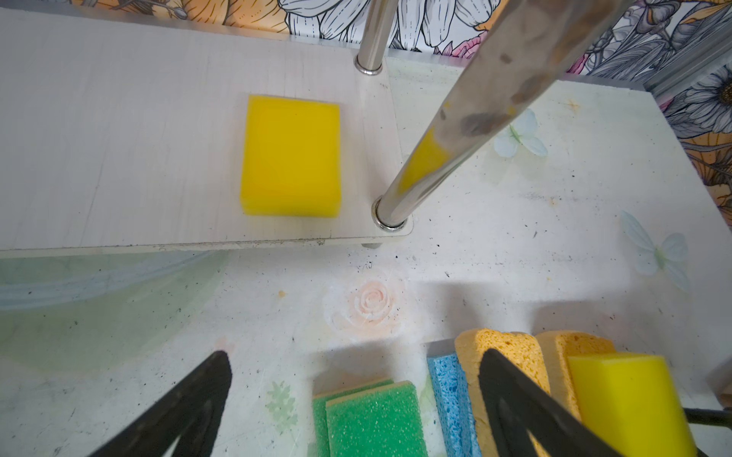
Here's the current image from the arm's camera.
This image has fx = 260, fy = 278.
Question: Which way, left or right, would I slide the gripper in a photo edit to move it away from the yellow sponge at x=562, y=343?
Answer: Left.

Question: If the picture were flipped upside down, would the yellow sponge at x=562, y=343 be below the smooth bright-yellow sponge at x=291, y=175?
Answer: No.

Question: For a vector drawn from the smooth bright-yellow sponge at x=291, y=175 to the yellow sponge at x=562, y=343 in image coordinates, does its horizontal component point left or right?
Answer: Right.

